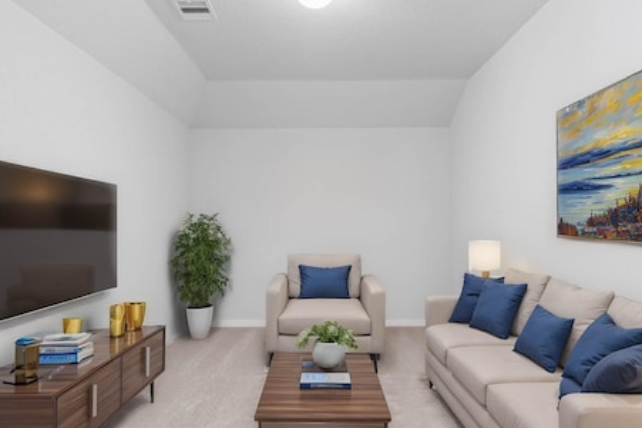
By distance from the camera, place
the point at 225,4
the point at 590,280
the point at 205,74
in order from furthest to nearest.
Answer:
the point at 205,74
the point at 225,4
the point at 590,280

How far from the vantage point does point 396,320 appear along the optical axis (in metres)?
6.02

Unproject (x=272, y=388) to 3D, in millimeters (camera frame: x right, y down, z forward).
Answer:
(-246, 896, 2349)

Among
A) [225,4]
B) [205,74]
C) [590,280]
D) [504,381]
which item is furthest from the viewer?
[205,74]

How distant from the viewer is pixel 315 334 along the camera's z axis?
270 centimetres

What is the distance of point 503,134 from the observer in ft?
14.3

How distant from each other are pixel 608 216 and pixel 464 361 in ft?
4.00

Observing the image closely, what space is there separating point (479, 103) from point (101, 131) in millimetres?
3667

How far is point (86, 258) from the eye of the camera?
3278 mm

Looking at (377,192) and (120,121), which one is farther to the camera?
(377,192)

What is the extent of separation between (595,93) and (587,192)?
612mm

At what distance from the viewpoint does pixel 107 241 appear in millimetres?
3603

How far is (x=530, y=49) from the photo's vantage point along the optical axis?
3809 mm

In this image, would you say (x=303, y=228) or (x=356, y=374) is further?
(x=303, y=228)

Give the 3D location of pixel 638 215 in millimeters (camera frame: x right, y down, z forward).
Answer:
(1727, 10, 2530)

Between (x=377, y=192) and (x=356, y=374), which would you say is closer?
(x=356, y=374)

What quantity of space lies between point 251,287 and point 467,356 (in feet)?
11.9

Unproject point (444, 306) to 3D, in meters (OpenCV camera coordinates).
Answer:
(1.04, 0.78, 3.88)

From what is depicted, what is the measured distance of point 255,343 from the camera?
5135mm

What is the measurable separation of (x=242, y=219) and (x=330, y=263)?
1454mm

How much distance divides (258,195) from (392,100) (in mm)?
2052

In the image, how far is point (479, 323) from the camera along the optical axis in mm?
3448

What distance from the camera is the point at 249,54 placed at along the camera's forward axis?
15.1 ft
